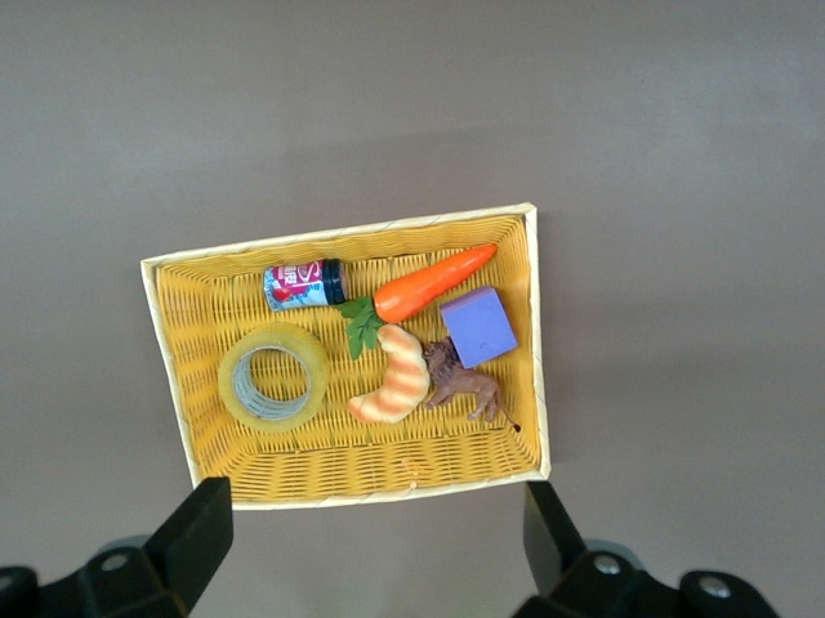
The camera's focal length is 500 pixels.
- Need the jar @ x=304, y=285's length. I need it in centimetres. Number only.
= 8.0
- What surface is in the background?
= A plain grey surface
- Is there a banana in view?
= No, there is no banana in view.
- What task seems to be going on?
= Picking or sorting small objects
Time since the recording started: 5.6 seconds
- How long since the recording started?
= It has been 5.6 seconds since the recording started.
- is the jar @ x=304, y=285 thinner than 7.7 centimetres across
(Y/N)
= Y
